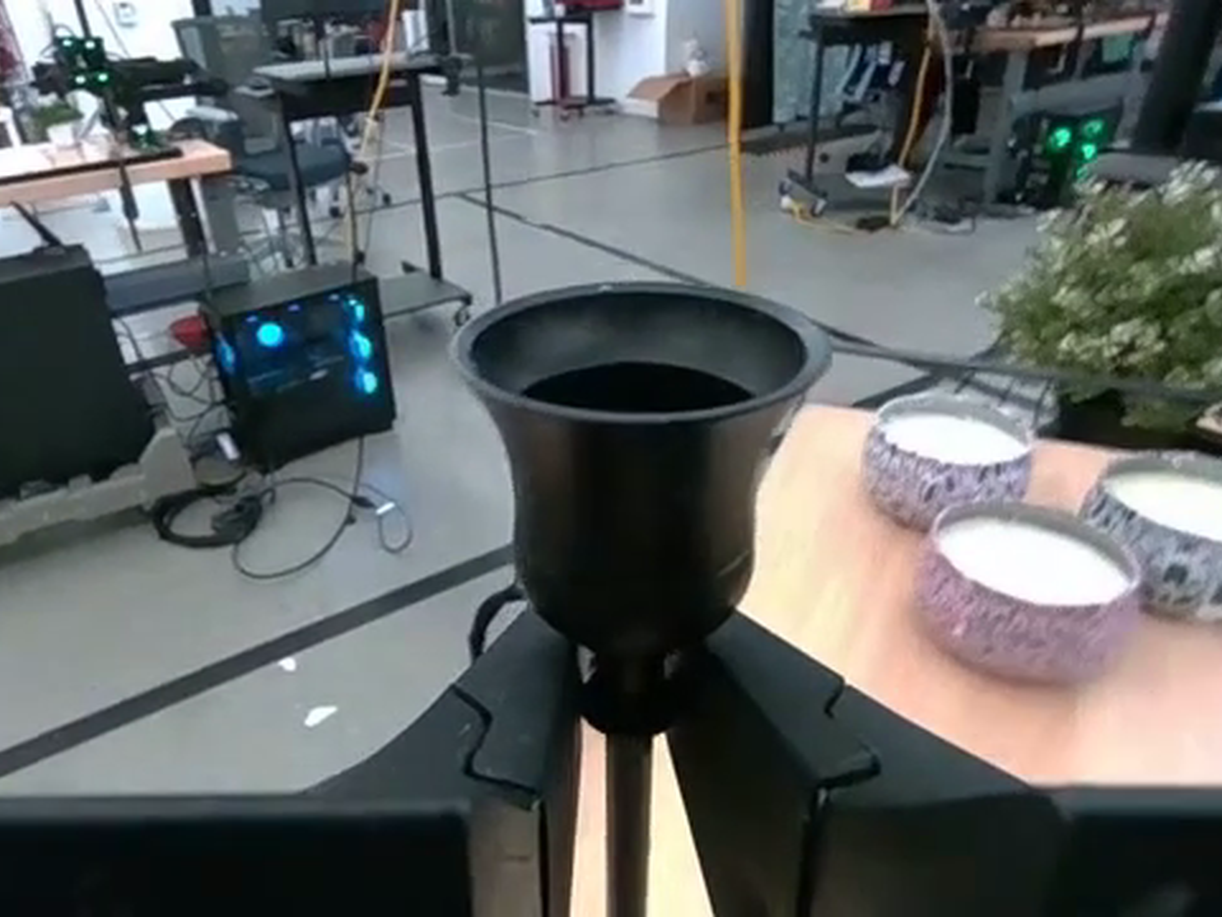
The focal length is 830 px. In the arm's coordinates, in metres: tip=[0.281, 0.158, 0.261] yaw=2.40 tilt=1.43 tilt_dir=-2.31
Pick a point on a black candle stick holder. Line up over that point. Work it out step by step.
Black candle stick holder: pixel (642, 434)
Where the gripper would land: (609, 611)
Error right in the picture ≈ 0.000 m
Error up in the picture ≈ -0.024 m (measured in the arm's xy plane; from this camera angle, the point appears above the landing spot)
Picture right, in the arm's axes = (cos(yaw), sin(yaw)) = (cos(2.40), sin(2.40)) = (-0.737, 0.675)
Picture up, in the arm's axes = (-sin(yaw), cos(yaw)) = (-0.675, -0.737)
Move = error right × picture right + error up × picture up = 0.000 × (-0.737, 0.675) + (-0.024) × (-0.675, -0.737) = (0.016, 0.018) m
New position = tip + move = (0.281, 0.158) + (0.016, 0.018) = (0.297, 0.176) m
Length of the move = √(0.016² + 0.018²) = 0.024 m
Lined up already (within 0.02 m)? 0.024 ≥ 0.02, so no
